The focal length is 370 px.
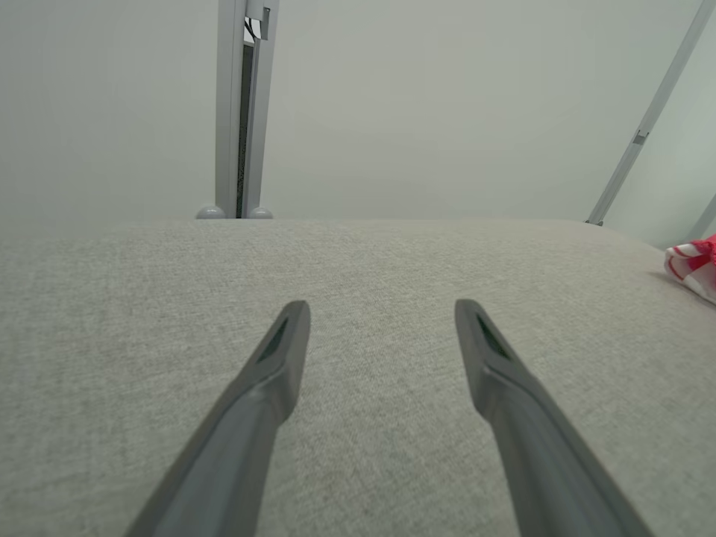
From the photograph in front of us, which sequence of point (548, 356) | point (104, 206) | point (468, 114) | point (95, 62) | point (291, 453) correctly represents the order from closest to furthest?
point (291, 453) → point (548, 356) → point (95, 62) → point (104, 206) → point (468, 114)

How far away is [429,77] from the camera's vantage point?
611 mm

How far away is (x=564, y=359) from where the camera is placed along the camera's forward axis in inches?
7.02

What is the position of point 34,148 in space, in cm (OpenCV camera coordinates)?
(-36.9, -13.8, 44.2)

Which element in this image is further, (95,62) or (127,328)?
(95,62)

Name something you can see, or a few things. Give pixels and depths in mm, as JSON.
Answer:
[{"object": "metal post", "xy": [227, 112], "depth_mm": 516}]

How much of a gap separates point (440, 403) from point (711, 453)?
126mm

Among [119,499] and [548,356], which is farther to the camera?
[548,356]

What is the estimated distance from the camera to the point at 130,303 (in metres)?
0.158

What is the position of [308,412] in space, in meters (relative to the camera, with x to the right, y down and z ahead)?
(-0.017, 0.049, 0.124)

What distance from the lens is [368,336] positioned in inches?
6.46

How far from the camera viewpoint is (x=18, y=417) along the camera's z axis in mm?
107

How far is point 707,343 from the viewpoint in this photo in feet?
0.742

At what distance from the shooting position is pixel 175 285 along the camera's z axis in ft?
0.574

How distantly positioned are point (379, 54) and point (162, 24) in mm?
284

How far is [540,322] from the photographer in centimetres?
20.4

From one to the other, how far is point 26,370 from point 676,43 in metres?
1.304

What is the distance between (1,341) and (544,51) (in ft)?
2.819
